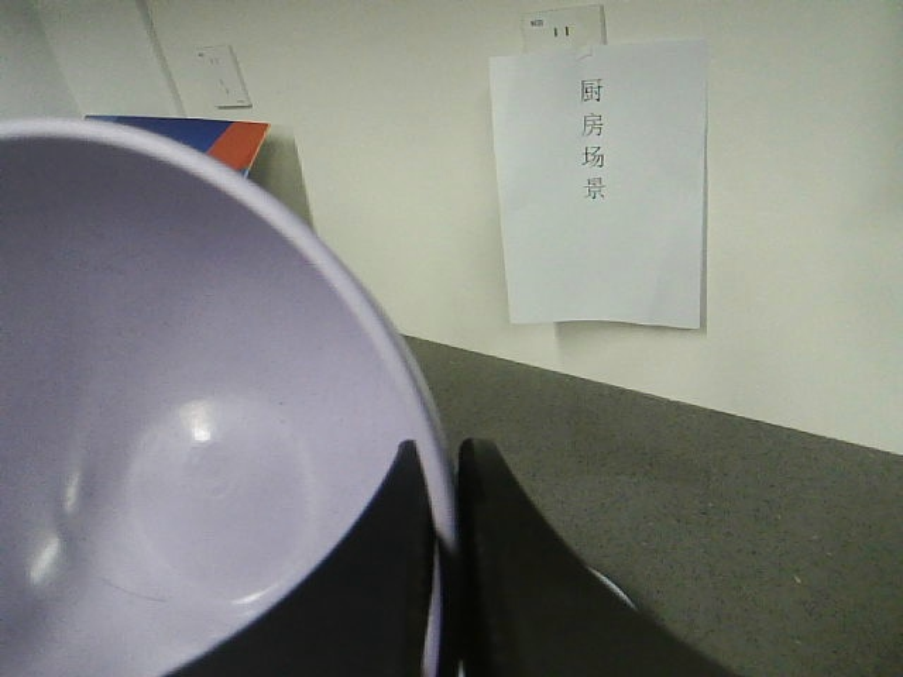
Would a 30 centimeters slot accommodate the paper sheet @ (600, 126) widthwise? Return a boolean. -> True
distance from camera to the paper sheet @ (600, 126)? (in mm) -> 709 millimeters.
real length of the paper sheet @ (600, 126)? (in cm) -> 29.9 centimeters.
